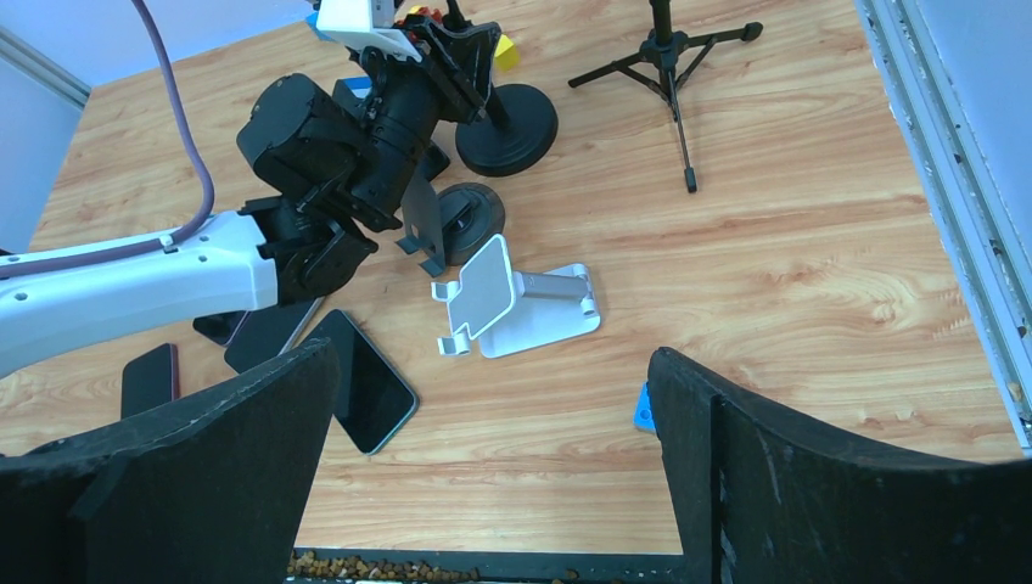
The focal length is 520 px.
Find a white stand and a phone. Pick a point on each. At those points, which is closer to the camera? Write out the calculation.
White stand: pixel (514, 298), depth ≈ 37.5 cm
Phone: pixel (149, 374), depth ≈ 58.9 cm
Depths: 37.5 < 58.9
Closer to the camera: white stand
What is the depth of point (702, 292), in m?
0.434
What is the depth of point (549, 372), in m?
0.449
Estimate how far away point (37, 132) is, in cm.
84.3
